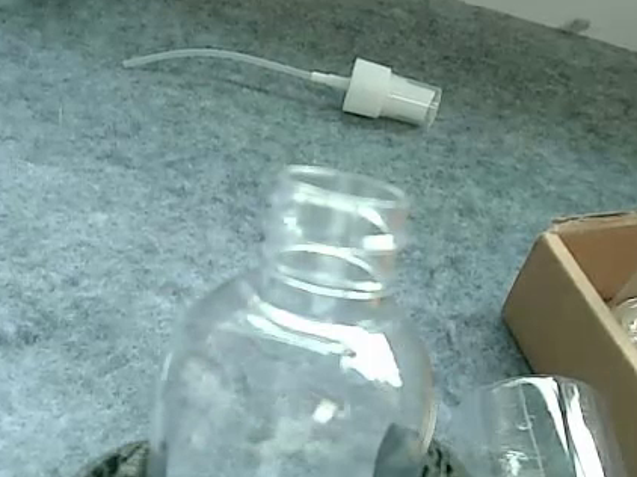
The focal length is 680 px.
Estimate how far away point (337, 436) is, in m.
0.113
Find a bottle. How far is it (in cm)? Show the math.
Position in the image: (296, 409)
Opposite edges: (154, 412), (422, 458)
Span in pixels = √((422 − 154)² + (458 − 412)²) = 272 px
True span ≈ 4.8 cm
Depth = focal length × true span ÷ span in pixels = 680 × 4.8 ÷ 272 = 12.0 cm
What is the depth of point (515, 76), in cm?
35.2
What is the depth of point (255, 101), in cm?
31.6
